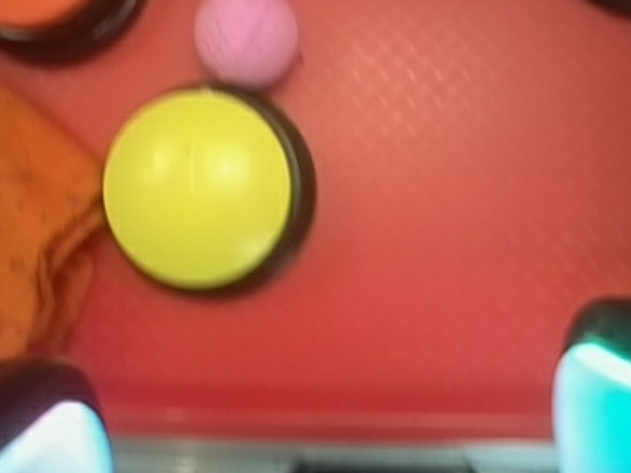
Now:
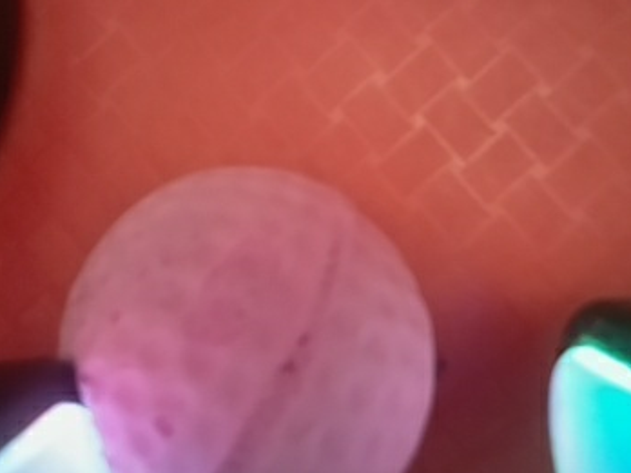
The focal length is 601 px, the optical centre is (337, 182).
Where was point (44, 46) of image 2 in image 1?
out of view
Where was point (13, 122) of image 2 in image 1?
out of view
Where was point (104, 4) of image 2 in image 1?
out of view
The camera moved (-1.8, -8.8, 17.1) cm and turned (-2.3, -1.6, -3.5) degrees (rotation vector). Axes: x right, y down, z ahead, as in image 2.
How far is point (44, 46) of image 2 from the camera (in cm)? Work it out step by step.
In image 1: out of view, so can't triangulate
Estimated depth ≈ 8.8 cm
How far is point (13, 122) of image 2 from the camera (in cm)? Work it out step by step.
In image 1: out of view, so can't triangulate
Estimated depth ≈ 8.8 cm
